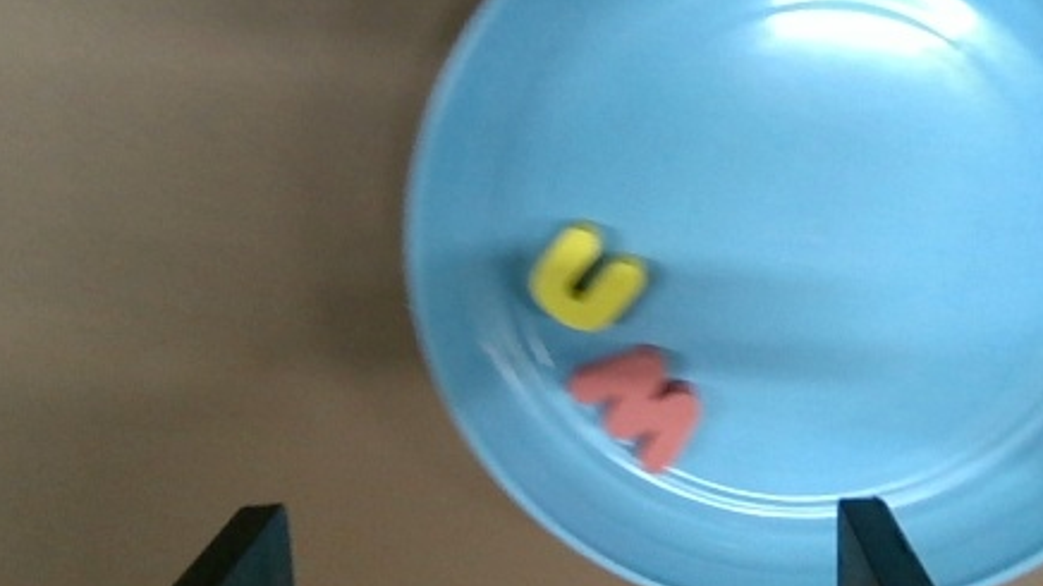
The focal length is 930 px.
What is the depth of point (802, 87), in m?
0.223
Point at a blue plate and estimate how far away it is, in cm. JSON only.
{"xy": [1005, 197], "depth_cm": 22.8}
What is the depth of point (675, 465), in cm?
24.8
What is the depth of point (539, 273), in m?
0.233
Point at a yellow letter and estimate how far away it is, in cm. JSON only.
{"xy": [587, 276], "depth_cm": 23.5}
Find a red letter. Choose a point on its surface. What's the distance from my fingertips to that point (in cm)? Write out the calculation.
Where the fingertips would meet: pixel (566, 513), depth ≈ 16.4 cm
Red letter: pixel (644, 400), depth ≈ 24.1 cm
Ahead = object depth - fingertip depth = 24.1 - 16.4 = 7.7 cm
Right of the fingertips ≈ 1.5 cm
Down from the fingertips ≈ -0.1 cm
Distance = √(ahead² + right² + down²) = √(7.7² + 1.5² + (-0.1)²) = 7.8 cm
